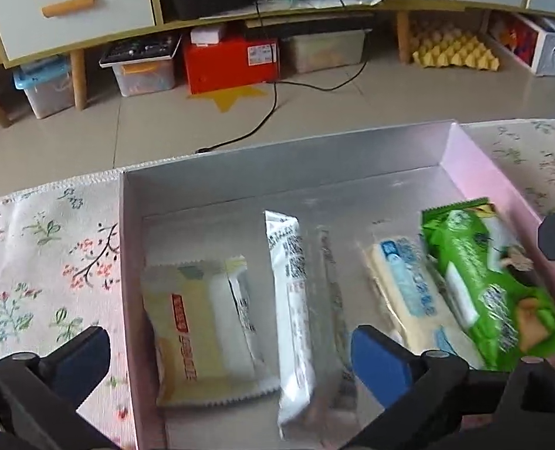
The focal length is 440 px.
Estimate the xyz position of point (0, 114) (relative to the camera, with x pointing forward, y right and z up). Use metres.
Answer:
(0.928, -0.700, 0.289)

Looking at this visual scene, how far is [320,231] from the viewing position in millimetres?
260

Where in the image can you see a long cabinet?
(70, 2)

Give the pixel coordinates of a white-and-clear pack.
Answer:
[295, 301]

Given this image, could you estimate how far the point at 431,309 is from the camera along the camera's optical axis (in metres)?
0.223

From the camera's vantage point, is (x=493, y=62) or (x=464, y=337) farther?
(x=493, y=62)

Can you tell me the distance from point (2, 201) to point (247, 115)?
0.694 m

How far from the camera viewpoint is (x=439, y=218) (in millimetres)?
253

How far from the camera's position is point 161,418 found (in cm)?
19.1

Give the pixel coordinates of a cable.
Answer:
[268,116]

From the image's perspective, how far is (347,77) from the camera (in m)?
1.051

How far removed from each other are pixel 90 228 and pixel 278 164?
0.140m

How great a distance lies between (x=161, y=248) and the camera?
0.903 ft

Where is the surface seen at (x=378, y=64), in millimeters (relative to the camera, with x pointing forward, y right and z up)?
(1104, 278, 431)

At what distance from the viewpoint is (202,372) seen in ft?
0.668

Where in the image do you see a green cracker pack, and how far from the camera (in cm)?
(489,283), 21.1 cm

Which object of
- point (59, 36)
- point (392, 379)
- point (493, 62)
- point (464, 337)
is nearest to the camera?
point (392, 379)

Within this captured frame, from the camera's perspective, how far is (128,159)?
0.856 m

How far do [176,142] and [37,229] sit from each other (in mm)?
630

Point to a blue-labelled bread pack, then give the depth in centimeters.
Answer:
(410, 295), 23.1 centimeters

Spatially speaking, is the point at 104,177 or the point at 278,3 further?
the point at 278,3

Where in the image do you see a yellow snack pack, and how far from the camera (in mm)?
(202,330), 220 mm

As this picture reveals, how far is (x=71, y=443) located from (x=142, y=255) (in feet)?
0.686
